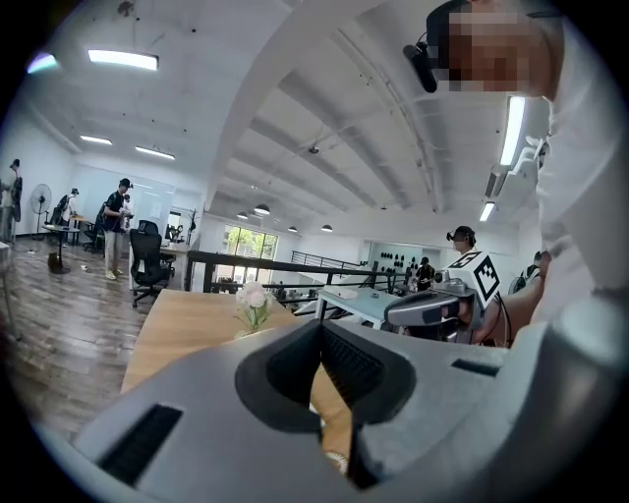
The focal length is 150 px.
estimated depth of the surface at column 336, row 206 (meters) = 6.24
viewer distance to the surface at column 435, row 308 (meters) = 0.16
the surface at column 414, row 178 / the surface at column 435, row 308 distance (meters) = 4.59
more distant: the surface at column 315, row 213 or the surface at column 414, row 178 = surface at column 315, row 213
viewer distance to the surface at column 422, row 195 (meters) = 4.16
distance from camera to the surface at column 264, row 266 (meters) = 1.32
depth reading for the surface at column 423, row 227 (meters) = 4.61
